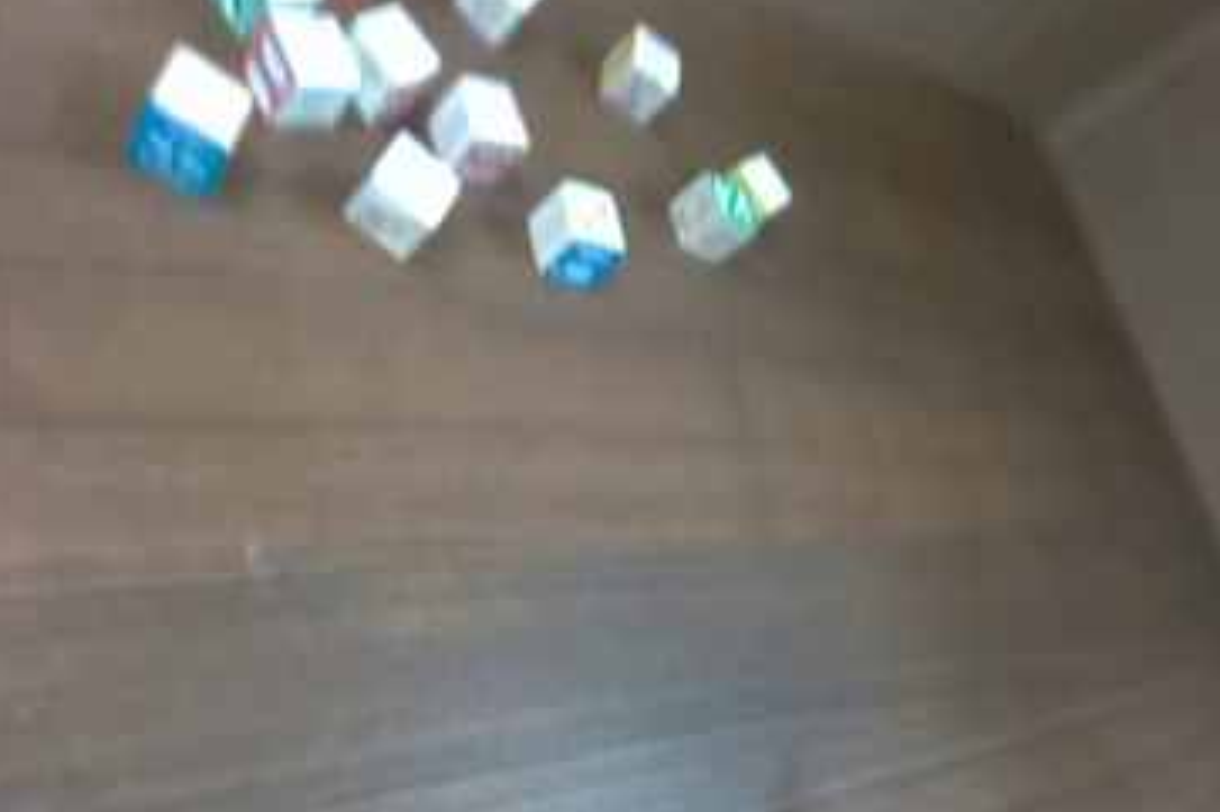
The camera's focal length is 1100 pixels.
the baseball cube at column 581, row 244 grasp width ... 4.0 centimeters
nearer the camera, the bird cube at column 197, row 109 or the baseball cube at column 581, row 244 ... The bird cube
length of the bird cube at column 197, row 109 ... 4.4 centimeters
the baseball cube at column 581, row 244 to the bird cube at column 197, row 109 straight line ... 17.3 centimeters
